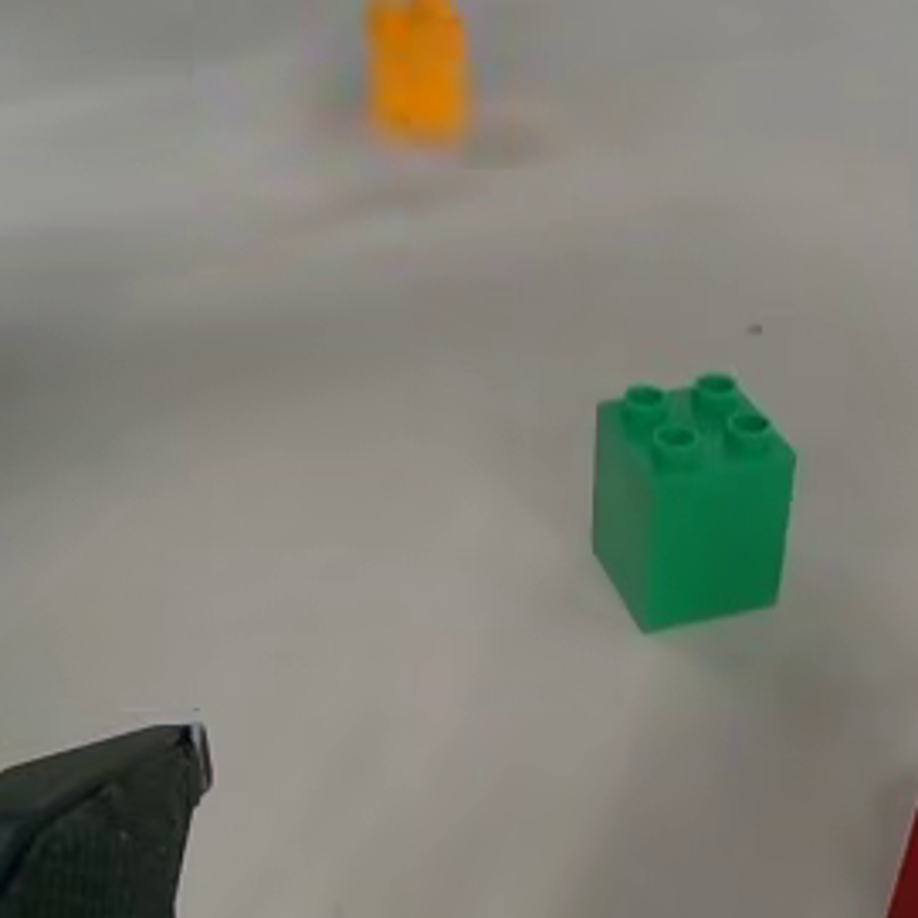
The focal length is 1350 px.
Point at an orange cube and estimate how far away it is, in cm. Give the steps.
Location: (414, 59)
Edge pixels: (367, 59), (469, 59)
Span in pixels = 469 − 367 = 102 px
Physical span ≈ 3.6 cm
Depth = focal length × physical span / span in pixels = 1350 × 3.6 / 102 = 47.6 cm
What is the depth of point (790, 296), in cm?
39.3
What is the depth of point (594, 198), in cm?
44.2
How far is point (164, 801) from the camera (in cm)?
9.5
